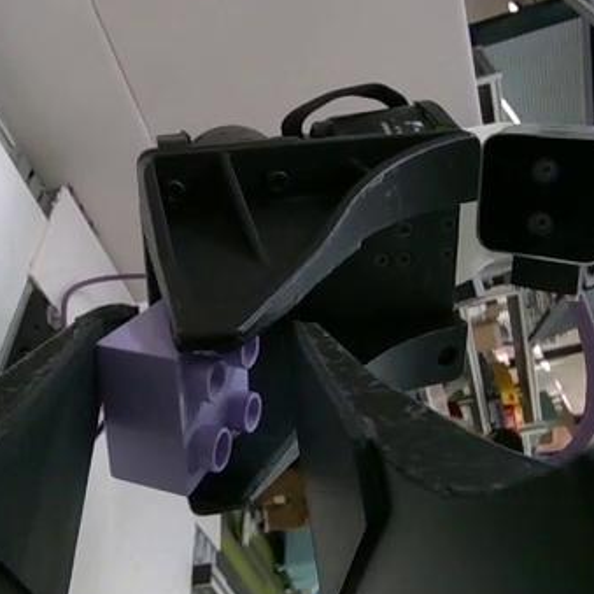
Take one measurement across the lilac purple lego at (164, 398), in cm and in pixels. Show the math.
Real size: about 3.4 cm
Endpoints: (105, 402), (257, 393)
Apparent size = sqrt((257 - 105)^2 + (402 - 393)^2) = 152 px
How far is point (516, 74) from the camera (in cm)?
416.6
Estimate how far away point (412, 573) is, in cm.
6.1
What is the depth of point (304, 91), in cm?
85.3
